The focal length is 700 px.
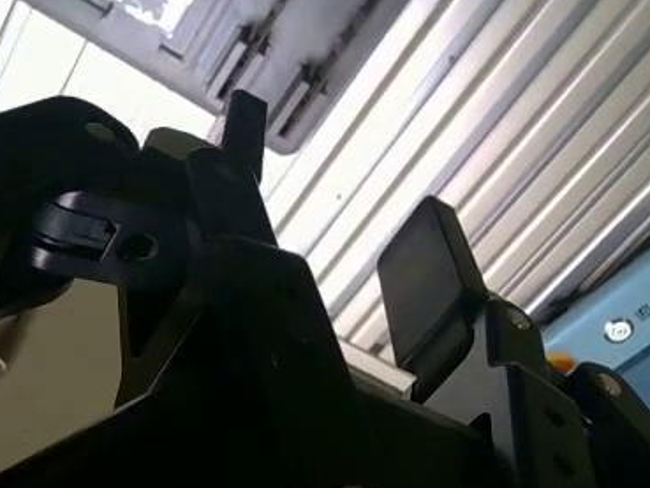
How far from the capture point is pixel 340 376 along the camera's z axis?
8.1 cm

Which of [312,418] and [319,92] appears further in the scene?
[319,92]

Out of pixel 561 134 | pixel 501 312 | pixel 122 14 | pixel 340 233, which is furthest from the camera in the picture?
pixel 340 233

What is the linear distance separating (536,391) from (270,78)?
0.280m

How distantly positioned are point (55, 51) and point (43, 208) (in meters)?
0.293

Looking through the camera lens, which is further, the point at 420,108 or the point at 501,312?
the point at 420,108

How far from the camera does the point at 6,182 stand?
89mm

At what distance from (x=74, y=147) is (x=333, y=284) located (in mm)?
334

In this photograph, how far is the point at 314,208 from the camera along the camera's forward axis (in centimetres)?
40.3

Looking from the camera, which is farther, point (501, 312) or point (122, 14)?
point (122, 14)

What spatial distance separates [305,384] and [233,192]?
0.147ft

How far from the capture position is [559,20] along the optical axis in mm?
347

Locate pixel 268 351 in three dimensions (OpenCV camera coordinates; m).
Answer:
(-0.006, 0.012, 0.079)

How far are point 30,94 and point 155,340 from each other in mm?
310

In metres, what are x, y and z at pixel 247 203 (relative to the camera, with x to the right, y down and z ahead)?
(-0.012, -0.007, 0.111)

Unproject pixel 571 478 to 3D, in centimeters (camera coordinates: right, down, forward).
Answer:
(3.0, 2.8, 8.6)

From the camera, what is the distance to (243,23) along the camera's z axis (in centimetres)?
33.7

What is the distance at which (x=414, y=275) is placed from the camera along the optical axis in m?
0.144

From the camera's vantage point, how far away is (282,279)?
91 mm

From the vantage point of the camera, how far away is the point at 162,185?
0.355ft

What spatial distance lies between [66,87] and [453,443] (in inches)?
12.99

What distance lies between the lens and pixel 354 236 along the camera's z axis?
0.412 m

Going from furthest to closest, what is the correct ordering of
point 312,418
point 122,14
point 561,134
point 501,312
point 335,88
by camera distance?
point 561,134 → point 335,88 → point 122,14 → point 501,312 → point 312,418
